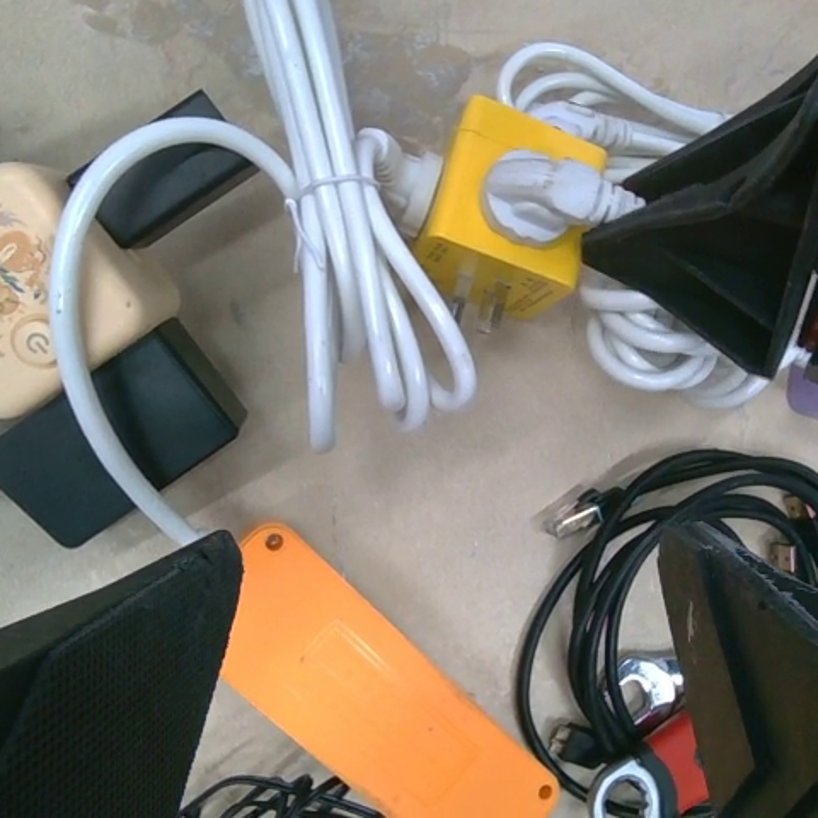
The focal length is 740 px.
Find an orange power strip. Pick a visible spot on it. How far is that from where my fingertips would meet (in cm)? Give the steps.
Where the fingertips would meet: pixel (460, 536), depth ~ 14.8 cm
Orange power strip: pixel (326, 665), depth ~ 25.1 cm
Ahead = object depth - fingertip depth = 25.1 - 14.8 = 10.3 cm
Right of the fingertips ~ -5.2 cm
Down from the fingertips ~ 6.2 cm
Distance = sqrt(ahead**2 + right**2 + down**2) = sqrt(10.3**2 + (-5.2)**2 + 6.2**2) = 13.1 cm
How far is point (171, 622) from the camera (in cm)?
11.6
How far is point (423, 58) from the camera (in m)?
0.326
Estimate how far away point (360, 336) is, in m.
0.227
